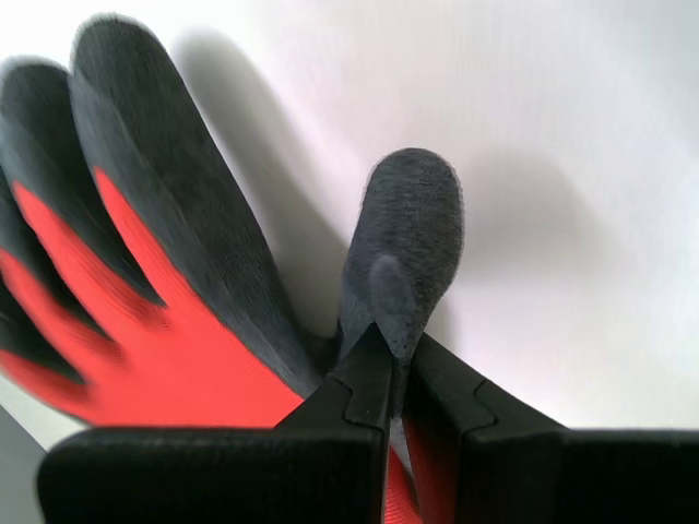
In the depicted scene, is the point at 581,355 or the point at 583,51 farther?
the point at 581,355

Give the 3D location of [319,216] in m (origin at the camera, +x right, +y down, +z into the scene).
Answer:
(-0.010, -0.013, 0.116)

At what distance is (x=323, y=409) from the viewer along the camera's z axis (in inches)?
2.43

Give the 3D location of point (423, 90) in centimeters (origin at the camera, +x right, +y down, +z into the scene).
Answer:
(1.6, -4.1, 9.8)

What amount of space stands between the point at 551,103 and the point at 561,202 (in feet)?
0.07

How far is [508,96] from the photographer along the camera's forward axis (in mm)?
94

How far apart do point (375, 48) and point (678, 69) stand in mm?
63

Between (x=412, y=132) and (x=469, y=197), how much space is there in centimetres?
2.1

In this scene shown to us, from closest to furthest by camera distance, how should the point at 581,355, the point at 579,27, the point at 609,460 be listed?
the point at 609,460
the point at 579,27
the point at 581,355

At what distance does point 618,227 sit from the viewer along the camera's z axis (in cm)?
9.6

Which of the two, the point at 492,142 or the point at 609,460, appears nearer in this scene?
the point at 609,460

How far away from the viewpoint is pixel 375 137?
10.5cm

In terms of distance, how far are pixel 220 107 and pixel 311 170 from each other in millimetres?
31

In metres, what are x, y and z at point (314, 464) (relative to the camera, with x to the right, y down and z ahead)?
(-0.003, 0.016, 0.034)

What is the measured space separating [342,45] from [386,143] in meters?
0.03

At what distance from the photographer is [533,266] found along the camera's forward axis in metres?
0.10

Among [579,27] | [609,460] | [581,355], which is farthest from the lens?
[581,355]

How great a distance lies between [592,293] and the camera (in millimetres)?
102

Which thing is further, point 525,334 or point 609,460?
point 525,334

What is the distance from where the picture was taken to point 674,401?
0.351ft

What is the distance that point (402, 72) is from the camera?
0.10m

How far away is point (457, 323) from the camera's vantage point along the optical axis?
0.390 ft

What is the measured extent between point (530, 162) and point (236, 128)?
7.6 cm
